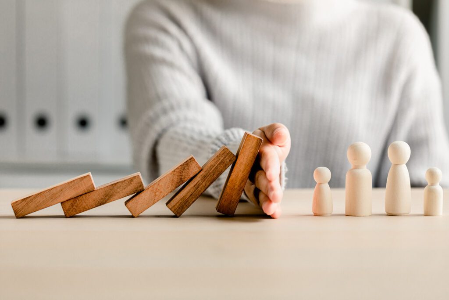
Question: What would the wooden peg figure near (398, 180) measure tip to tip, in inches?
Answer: about 2.5 in

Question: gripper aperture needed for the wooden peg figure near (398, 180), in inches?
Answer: about 0.8 in

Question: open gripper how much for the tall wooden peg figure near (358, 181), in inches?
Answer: about 0.9 in

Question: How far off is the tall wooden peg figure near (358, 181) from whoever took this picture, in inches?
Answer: about 24.0 in

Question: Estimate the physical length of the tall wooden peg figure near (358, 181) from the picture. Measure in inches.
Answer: about 2.5 in

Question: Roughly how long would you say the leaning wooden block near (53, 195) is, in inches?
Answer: about 2.9 in

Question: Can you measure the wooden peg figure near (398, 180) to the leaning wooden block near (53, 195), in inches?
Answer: about 11.7 in

